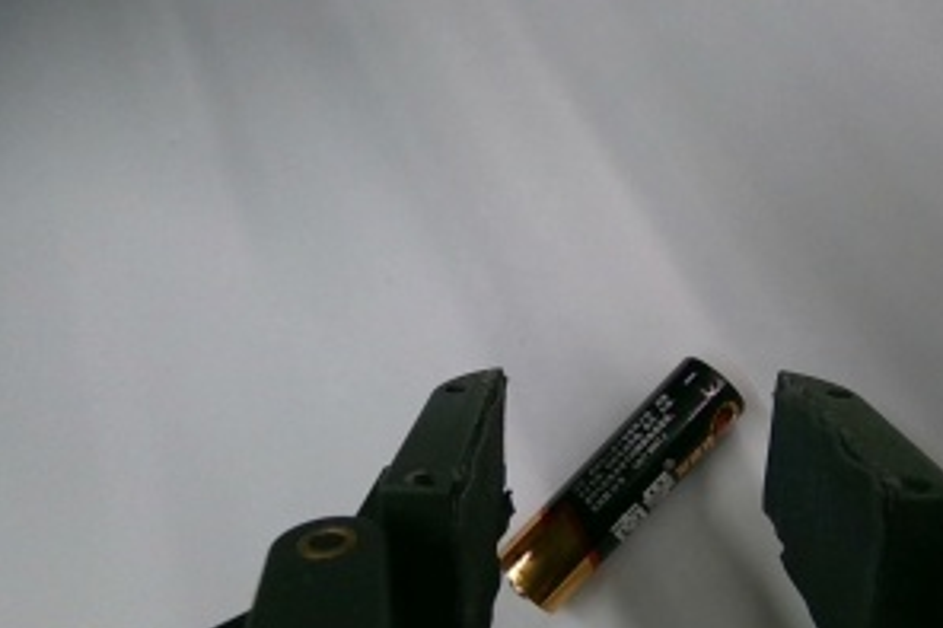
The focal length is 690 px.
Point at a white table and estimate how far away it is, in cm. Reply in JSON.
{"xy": [215, 231], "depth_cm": 16.9}
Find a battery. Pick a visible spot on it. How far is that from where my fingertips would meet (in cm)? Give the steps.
Where the fingertips would meet: pixel (624, 426), depth ≈ 11.2 cm
Battery: pixel (626, 479), depth ≈ 11.4 cm
Forward = object depth - fingertip depth = 11.4 - 11.2 = 0.2 cm
Right of the fingertips ≈ 0.0 cm
Down from the fingertips ≈ 0.9 cm
Straight-line distance = √(forward² + right² + down²) = √(0.2² + 0.0² + 0.9²) = 0.9 cm
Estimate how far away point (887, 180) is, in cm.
13.7
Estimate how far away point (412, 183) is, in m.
0.161
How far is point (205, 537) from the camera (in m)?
0.143
